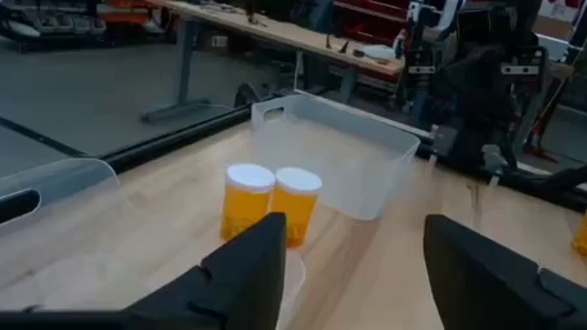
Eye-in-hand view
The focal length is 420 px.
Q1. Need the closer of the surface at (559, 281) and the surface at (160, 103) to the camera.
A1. the surface at (559, 281)

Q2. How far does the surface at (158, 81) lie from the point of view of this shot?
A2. roughly 3.68 m

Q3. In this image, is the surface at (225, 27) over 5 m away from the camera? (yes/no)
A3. no

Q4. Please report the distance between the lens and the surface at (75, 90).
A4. roughly 3.10 m

